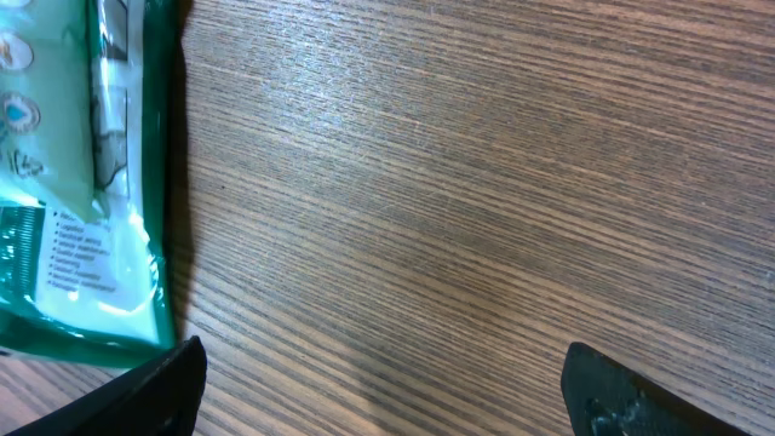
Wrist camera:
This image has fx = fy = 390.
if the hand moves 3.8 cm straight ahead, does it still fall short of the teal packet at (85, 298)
Yes.

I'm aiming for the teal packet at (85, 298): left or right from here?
Left for the teal packet at (85, 298).

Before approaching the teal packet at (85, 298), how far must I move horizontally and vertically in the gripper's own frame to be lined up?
Move 12.2 cm to the left and 2.5 cm down.

